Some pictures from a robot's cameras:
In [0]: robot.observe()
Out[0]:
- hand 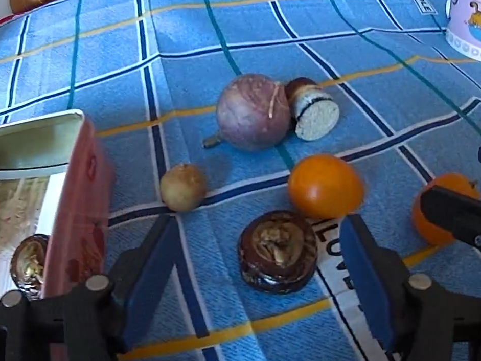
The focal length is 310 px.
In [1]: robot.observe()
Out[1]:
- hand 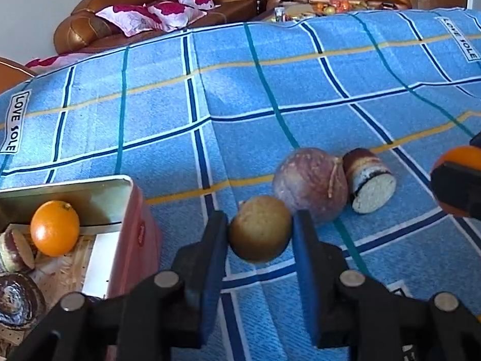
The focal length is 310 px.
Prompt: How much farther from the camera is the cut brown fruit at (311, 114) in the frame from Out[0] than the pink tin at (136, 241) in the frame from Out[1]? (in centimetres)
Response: 4.8

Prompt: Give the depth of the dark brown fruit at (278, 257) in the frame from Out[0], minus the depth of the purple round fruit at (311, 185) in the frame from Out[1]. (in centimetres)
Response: -4.0

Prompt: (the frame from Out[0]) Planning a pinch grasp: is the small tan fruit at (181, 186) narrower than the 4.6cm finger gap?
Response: Yes

